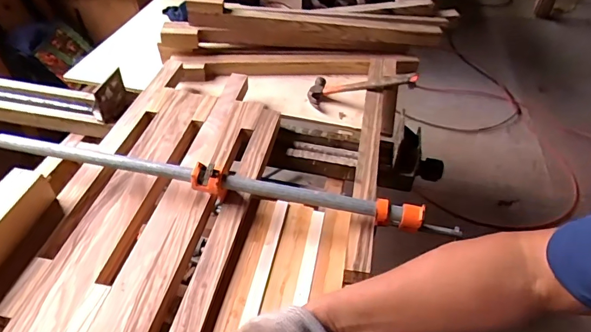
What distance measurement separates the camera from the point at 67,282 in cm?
67.0

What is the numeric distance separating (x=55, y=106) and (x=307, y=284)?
86.2 cm

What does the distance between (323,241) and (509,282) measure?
0.374m

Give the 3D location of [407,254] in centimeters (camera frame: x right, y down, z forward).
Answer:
(44.5, 35.1, 164.9)

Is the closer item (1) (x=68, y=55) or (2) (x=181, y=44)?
(2) (x=181, y=44)

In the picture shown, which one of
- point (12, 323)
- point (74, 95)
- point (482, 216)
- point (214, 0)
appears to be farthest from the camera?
point (482, 216)

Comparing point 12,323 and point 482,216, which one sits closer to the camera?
point 12,323

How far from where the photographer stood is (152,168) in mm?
769

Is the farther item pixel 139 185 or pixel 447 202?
pixel 447 202

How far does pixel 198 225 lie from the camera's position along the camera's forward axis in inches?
29.30

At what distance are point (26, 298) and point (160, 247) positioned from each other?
208mm

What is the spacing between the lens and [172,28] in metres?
1.293

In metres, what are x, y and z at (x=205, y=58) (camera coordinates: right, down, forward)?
(-0.278, -0.335, 1.291)

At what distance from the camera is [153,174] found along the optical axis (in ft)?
2.560

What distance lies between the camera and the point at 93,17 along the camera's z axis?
2.303 metres

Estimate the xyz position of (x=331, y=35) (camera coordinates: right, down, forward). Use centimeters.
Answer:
(11.3, -40.6, 129.5)

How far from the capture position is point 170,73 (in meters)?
1.149

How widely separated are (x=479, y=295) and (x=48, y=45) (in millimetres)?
2282

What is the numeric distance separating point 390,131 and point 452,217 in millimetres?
1122

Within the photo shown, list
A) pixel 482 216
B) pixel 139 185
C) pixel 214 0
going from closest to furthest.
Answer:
pixel 139 185 → pixel 214 0 → pixel 482 216

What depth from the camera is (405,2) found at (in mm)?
1368

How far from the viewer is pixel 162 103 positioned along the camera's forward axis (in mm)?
1045

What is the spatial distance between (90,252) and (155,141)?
29.7cm
